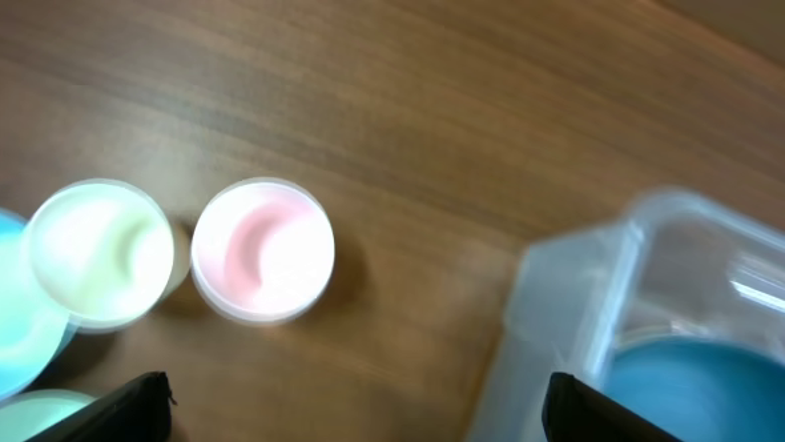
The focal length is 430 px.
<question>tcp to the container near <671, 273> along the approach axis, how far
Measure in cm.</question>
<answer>Something like 24.0 cm.</answer>
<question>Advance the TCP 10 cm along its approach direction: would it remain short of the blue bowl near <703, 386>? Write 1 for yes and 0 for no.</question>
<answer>1</answer>
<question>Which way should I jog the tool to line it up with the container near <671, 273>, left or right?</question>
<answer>My answer: right.</answer>
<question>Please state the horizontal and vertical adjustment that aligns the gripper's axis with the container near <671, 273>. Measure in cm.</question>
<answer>Move 26.1 cm right and 11.0 cm down.</answer>
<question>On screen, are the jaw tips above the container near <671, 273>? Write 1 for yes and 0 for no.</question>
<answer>0.</answer>
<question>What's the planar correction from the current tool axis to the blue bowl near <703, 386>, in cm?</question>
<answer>You'd move 24.2 cm right and 15.3 cm down.</answer>
